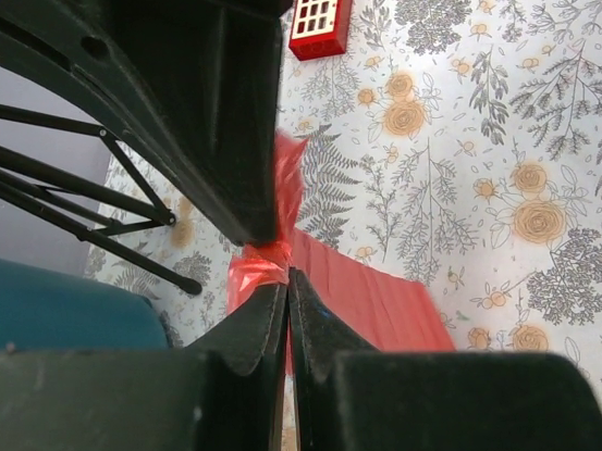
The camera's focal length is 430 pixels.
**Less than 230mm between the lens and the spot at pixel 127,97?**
Yes

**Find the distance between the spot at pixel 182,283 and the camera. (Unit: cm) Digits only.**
50.4

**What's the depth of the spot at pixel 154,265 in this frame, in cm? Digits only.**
47.3

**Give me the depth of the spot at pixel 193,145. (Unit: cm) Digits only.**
13.5

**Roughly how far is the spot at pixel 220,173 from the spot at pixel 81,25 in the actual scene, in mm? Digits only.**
56

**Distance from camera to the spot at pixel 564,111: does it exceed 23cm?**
Yes

